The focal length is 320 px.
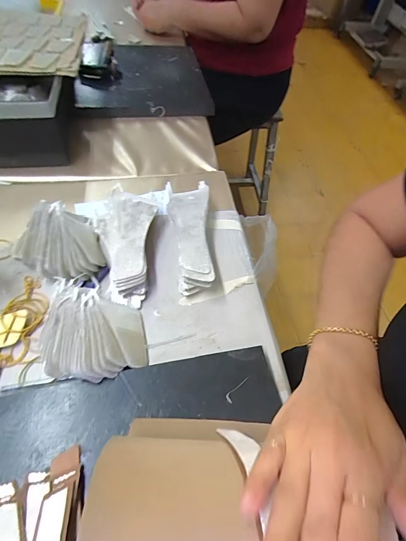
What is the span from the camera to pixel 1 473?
287mm

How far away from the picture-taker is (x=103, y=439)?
12.19 inches

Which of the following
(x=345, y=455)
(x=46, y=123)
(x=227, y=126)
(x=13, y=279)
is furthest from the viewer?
(x=227, y=126)

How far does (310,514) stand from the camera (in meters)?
0.17

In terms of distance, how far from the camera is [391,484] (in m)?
0.18

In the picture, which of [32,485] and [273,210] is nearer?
[32,485]

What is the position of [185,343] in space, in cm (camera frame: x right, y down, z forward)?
(-2.2, 9.1, 39.3)

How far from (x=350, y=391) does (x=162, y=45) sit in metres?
0.96

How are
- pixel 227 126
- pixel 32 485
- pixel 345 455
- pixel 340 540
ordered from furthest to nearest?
pixel 227 126, pixel 32 485, pixel 345 455, pixel 340 540

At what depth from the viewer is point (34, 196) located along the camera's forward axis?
523 millimetres

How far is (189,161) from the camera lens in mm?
600

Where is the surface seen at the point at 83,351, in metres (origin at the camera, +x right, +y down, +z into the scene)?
(-0.126, 0.086, 0.332)

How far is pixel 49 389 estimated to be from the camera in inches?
13.03

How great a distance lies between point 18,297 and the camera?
0.41 m

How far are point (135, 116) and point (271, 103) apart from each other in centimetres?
58.0

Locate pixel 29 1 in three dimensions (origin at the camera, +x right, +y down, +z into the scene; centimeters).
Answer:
(-43.8, -67.8, 79.5)

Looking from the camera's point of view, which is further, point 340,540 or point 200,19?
point 200,19

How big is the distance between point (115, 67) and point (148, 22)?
27.8 cm

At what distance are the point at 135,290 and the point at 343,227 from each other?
26.4cm

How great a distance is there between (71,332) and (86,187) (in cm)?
28.4

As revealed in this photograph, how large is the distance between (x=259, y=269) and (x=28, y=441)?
345 mm

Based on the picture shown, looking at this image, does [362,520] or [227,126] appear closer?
[362,520]

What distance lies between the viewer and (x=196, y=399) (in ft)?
1.09
